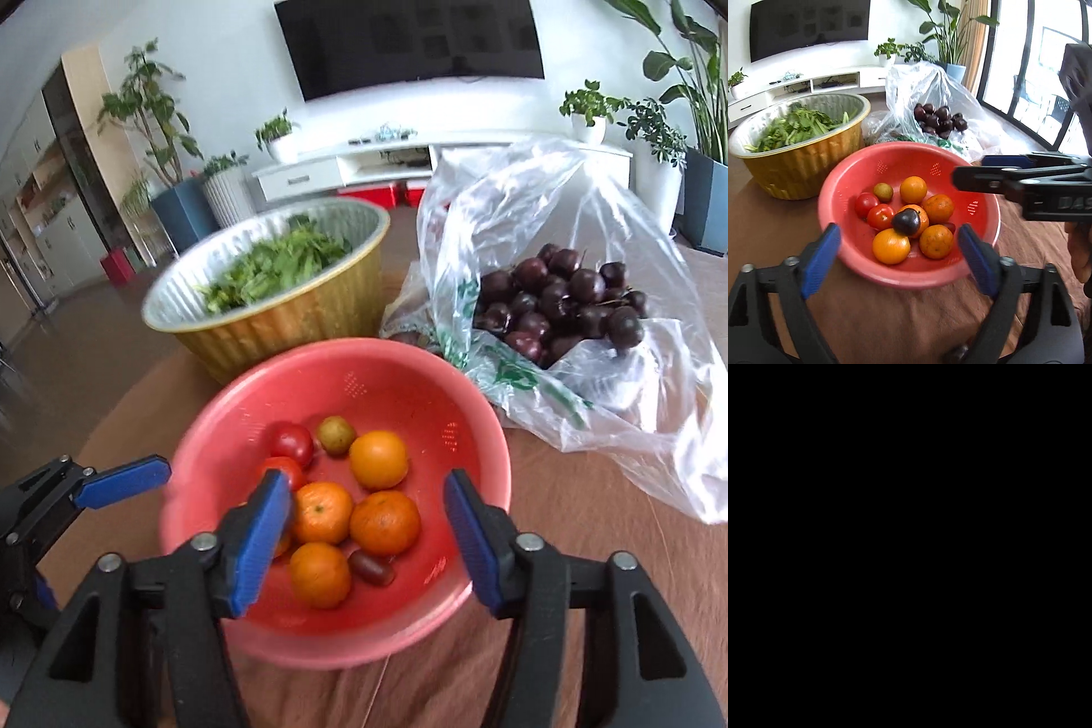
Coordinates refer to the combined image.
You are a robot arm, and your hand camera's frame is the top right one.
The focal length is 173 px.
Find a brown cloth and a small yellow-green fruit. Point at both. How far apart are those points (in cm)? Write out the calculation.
Brown cloth: at (904, 313), depth ≈ 13.4 cm
Small yellow-green fruit: at (883, 191), depth ≈ 22.6 cm
Gap across the image ≈ 12.0 cm
Depth gap = 22.6 − 13.4 = 9.2 cm
Straight-line distance = √(gap across the image² + depth gap²) = √(12.0² + 9.2²) = 15.1 cm
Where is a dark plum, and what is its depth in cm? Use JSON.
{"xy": [906, 223], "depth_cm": 15.8}
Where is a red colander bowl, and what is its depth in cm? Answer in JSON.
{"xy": [893, 162], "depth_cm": 25.0}
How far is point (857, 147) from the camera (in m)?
0.260
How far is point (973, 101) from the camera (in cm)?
33.4
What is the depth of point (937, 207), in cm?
19.9
